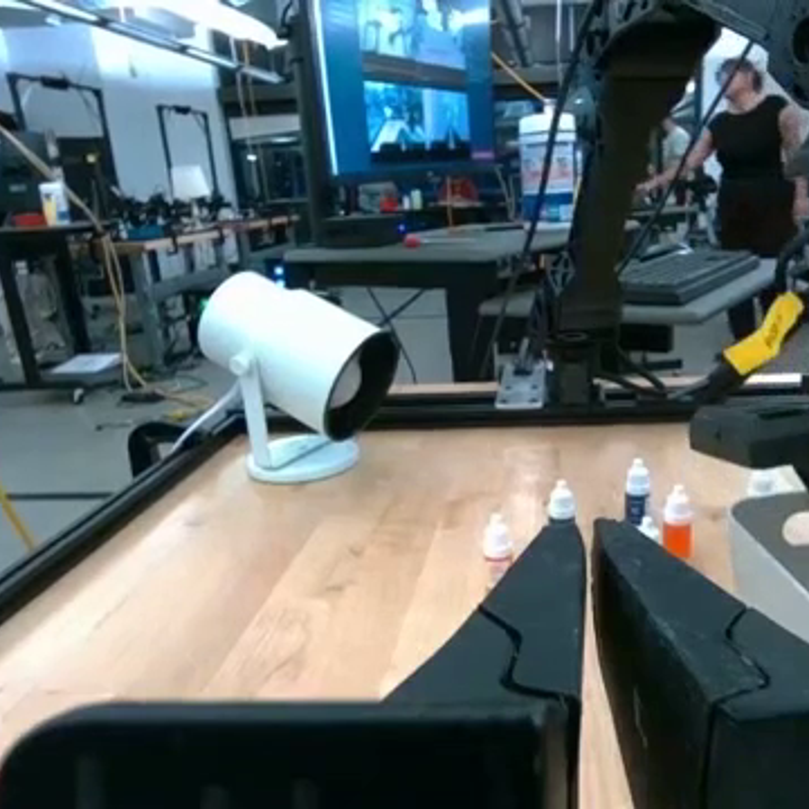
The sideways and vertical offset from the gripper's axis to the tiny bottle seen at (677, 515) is 3.9 inches to the right and 6.9 inches down.
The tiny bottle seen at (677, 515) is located 15.5 inches from the end effector's fingertips.
